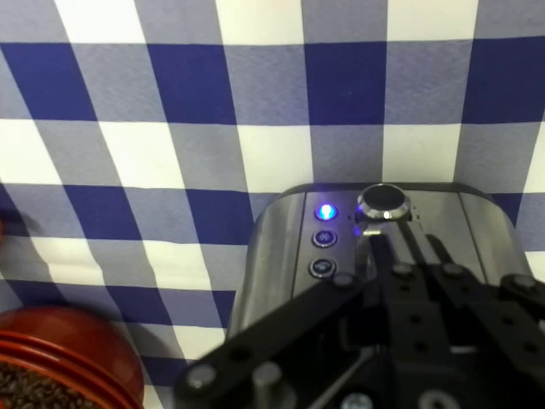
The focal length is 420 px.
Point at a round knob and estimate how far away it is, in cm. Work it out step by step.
Location: (382, 200)
Endpoints: (357, 202), (410, 202)
Apparent size = 410 − 357 = 53 px
Actual size ≈ 2.4 cm
Distance from the camera = focal length × actual size ÷ apparent size = 420 × 2.4 ÷ 53 = 19.0 cm
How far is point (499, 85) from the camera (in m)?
0.208
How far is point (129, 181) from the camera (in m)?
0.263
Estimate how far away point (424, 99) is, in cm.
21.6
